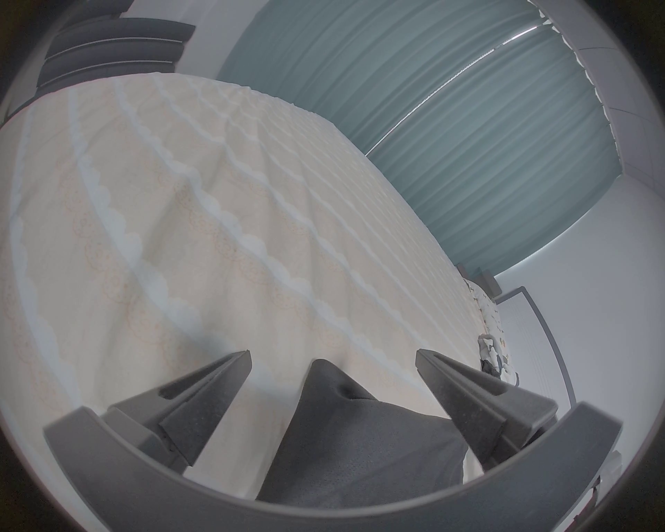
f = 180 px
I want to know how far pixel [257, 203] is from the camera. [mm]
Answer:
Approximately 168 millimetres
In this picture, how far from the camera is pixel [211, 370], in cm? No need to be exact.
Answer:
Approximately 6 centimetres
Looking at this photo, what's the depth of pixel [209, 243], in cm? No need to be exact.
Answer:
Approximately 12 centimetres
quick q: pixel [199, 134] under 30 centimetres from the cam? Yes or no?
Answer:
Yes
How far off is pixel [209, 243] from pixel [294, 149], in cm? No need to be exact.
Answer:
Approximately 29 centimetres
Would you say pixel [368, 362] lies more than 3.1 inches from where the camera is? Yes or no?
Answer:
Yes
